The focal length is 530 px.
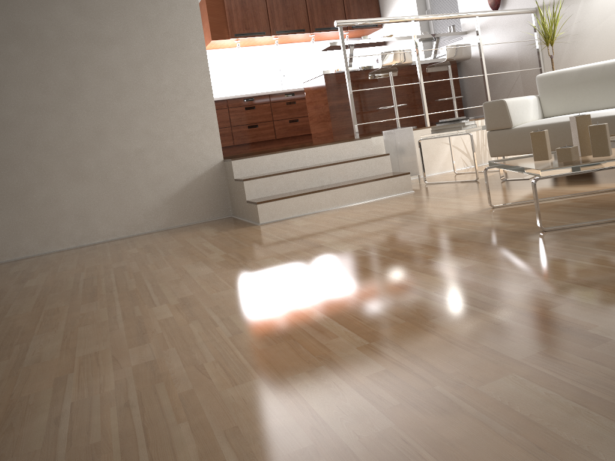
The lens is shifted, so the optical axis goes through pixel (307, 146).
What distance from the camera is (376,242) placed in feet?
7.85

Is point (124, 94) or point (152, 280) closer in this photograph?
point (152, 280)

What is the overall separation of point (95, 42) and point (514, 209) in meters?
3.05

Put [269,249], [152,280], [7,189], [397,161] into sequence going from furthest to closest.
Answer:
[397,161], [7,189], [269,249], [152,280]

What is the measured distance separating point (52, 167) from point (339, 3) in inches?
210

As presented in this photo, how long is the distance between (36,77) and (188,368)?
305 centimetres

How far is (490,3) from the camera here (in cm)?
594

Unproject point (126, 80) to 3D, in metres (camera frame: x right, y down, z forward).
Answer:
(-1.35, -0.49, 3.91)

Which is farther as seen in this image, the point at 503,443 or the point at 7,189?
the point at 7,189

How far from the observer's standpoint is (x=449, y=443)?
843mm

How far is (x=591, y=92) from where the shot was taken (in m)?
3.76

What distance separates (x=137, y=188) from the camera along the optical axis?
391 cm

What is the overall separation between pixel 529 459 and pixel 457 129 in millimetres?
3490

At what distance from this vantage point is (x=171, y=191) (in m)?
4.00

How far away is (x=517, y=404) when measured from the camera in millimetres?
925

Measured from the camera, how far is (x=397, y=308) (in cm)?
150

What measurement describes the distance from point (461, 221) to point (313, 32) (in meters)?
5.60

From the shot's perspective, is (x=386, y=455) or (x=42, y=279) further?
(x=42, y=279)

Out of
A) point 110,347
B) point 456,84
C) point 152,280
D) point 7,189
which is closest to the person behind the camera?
point 110,347

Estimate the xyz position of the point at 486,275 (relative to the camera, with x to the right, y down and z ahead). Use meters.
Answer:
(0.57, 0.41, 1.68)

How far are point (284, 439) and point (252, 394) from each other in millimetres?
205

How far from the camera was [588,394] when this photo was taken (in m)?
0.92

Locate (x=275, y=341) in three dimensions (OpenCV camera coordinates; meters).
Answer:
(-0.08, 0.52, 1.39)
